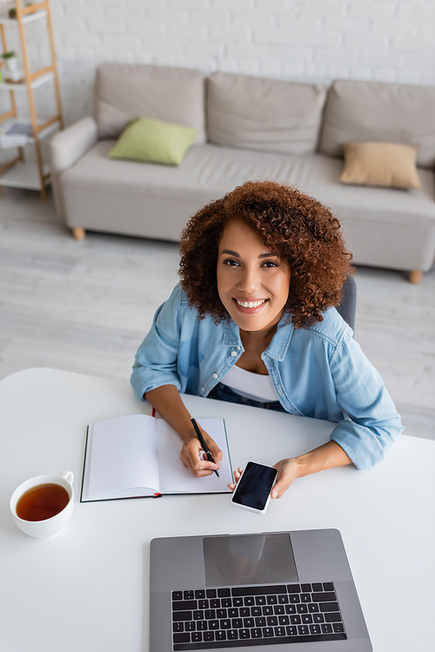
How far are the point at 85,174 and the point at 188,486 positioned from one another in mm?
2323

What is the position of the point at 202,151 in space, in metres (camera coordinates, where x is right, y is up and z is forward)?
(-0.09, 1.05, 3.19)

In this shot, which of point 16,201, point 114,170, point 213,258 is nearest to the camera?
point 213,258

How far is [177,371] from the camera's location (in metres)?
1.28

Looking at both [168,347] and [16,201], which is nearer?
[168,347]

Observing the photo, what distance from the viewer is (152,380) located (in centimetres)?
117

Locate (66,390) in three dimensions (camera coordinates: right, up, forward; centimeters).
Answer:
(-33, -14, 117)

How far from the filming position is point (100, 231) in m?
3.25

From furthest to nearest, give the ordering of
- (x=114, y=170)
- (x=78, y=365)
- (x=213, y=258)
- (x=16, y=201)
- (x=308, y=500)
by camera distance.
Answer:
(x=16, y=201)
(x=114, y=170)
(x=78, y=365)
(x=213, y=258)
(x=308, y=500)

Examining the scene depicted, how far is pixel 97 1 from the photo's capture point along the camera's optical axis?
3.22 m

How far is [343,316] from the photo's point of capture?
1.30 meters

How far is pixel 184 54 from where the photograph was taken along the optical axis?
10.8 feet

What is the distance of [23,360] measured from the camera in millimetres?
2281

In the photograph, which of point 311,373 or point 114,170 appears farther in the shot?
point 114,170

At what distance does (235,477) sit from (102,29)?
325cm

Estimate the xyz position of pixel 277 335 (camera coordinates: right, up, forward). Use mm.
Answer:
(132, -21, 1151)

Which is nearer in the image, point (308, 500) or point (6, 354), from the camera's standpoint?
point (308, 500)

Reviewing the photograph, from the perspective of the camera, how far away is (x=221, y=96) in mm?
3127

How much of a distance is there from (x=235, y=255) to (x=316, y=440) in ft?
1.36

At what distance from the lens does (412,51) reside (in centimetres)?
302

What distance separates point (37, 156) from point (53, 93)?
592 millimetres

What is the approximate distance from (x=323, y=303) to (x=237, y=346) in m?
0.22

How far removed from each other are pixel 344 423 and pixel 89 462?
20.3 inches
